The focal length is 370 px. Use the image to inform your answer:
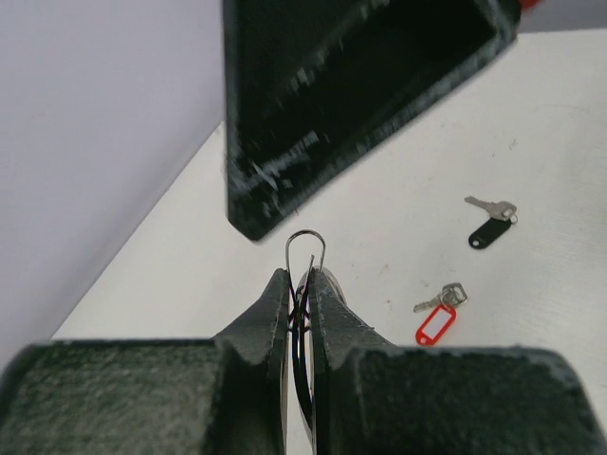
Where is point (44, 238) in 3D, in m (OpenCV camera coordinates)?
(-0.418, 0.011, 0.592)

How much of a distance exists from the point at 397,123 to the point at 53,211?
0.657 meters

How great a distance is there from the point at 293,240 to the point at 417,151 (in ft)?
0.658

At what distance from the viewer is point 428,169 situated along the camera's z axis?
46.2 centimetres

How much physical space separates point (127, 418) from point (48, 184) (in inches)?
26.60

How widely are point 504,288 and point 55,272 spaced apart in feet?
2.175

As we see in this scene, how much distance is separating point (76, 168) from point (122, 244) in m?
0.156

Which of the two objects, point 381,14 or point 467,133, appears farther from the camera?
point 467,133

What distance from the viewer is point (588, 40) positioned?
0.460 m

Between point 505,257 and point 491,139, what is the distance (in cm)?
16.0

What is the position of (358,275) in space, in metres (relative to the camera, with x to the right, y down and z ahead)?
(0.062, 0.050, 0.425)

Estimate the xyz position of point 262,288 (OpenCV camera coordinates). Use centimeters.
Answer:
(-5.3, 7.3, 47.5)

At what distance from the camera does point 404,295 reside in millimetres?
389

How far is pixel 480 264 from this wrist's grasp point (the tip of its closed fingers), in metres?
0.284

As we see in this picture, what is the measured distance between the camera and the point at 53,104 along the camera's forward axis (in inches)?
21.95

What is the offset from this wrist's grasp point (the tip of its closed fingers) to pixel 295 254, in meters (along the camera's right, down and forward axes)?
(-0.011, 0.012, 0.332)

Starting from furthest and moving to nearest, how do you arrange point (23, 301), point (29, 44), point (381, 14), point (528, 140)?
point (23, 301)
point (29, 44)
point (528, 140)
point (381, 14)

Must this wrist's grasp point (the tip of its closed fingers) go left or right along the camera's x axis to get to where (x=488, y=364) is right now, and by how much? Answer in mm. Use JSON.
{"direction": "right", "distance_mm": 16}

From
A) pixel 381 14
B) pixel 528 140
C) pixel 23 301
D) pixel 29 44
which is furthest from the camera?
pixel 23 301

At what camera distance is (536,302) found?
1.085ft

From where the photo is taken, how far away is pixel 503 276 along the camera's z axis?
355 mm

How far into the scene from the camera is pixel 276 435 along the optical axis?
66 mm

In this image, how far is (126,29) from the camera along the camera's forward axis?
1.985 feet

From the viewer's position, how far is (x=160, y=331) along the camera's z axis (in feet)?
1.687

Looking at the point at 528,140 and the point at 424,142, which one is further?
the point at 424,142

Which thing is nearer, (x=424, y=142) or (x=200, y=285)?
(x=424, y=142)

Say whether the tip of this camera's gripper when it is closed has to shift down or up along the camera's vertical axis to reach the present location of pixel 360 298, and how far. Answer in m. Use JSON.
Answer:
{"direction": "down", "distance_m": 0.055}
